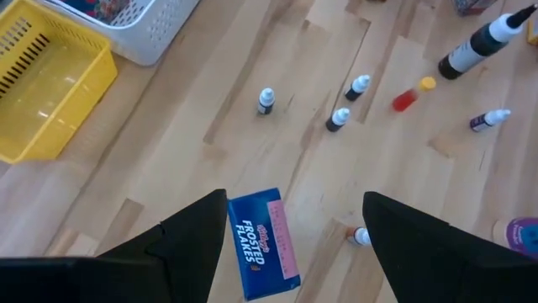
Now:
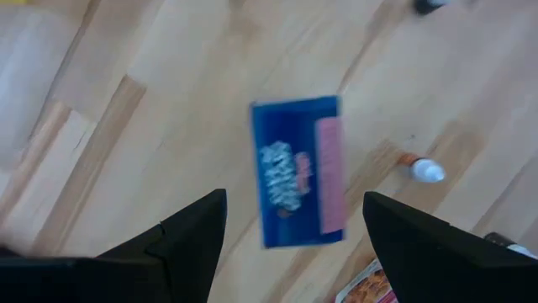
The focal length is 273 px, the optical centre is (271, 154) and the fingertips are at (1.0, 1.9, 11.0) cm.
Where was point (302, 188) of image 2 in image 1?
[264, 249]
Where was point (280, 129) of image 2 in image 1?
[245, 212]
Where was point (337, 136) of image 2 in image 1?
[283, 213]
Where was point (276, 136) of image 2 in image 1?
[243, 217]
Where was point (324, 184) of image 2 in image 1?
[279, 243]
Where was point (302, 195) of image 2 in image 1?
[265, 253]
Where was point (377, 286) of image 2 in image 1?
out of view
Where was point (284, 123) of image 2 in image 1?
[247, 208]
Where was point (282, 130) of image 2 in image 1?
[246, 212]
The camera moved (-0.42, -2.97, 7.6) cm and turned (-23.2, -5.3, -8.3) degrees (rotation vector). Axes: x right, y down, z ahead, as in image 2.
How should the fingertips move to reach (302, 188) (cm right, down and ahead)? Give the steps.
Same point in image 1: (264, 249)
Lens distortion: small
With the camera's turn undone = (264, 249) rotated by (23.2, 5.3, 8.3) degrees = (284, 135)
Shift in y = 135 - 188 = -53 px
Pixels from centre = 135 - 154 = -19 px
Depth = (focal length * move down - pixels from centre * move ahead) / shift = (273 * (-2.97) - (-19) * 7.6) / (-53) = (-810.81 - (-144.4)) / (-53) = -666.41 / (-53) = 12.6 cm
Right of the camera = (x - centre x) * depth / focal length = (302 - 271) * 12.6 / 273 = 1.4 cm
Down from the camera = (y - centre y) * depth / focal length = (188 - 154) * 12.6 / 273 = 1.6 cm
From the fingertips = (right, down, depth) - fingertips = (1.4, 1.6, 12.6) - (1.0, 1.9, 11.0) = (0.4, -0.3, 1.6) cm
Between the fingers? no
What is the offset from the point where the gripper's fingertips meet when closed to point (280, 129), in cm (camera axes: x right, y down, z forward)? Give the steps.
Same point in image 1: (245, 212)
Lens distortion: small
With the camera's turn undone = (245, 212) rotated by (23.2, 5.3, 8.3) degrees = (271, 98)
Shift in y = 98 - 129 = -31 px
Pixels from centre = 98 - 154 = -56 px
Depth = (focal length * move down - pixels from centre * move ahead) / shift = (273 * (-2.97) - (-56) * 7.6) / (-31) = (-810.81 - (-425.6)) / (-31) = -385.21 / (-31) = 12.4 cm
Right of the camera = (x - centre x) * depth / focal length = (280 - 271) * 12.4 / 273 = 0.4 cm
Down from the camera = (y - centre y) * depth / focal length = (129 - 154) * 12.4 / 273 = -1.1 cm
From the fingertips = (right, down, depth) - fingertips = (0.4, -1.1, 12.4) - (1.0, 1.9, 11.0) = (-0.6, -3.0, 1.4) cm
Between the fingers? no
